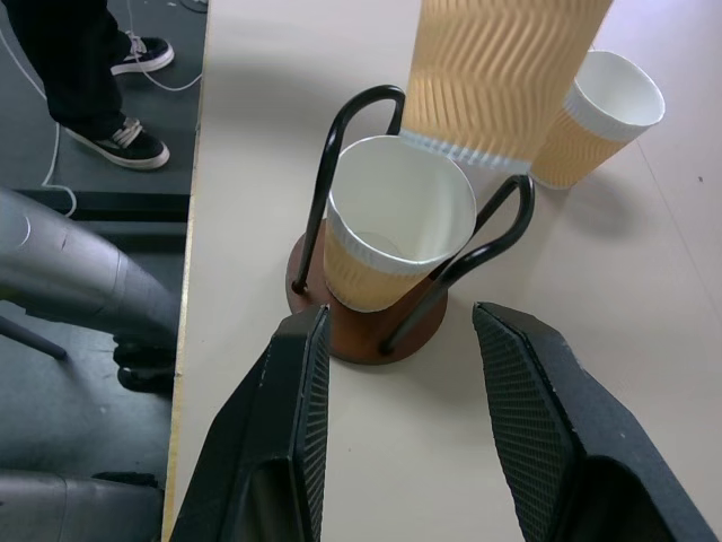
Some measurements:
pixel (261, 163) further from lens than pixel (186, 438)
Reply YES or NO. YES
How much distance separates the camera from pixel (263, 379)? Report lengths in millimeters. 70 millimetres
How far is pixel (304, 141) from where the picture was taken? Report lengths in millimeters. 341 millimetres
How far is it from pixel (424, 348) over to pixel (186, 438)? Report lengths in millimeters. 150 millimetres
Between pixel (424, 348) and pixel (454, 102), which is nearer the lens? Pixel (454, 102)
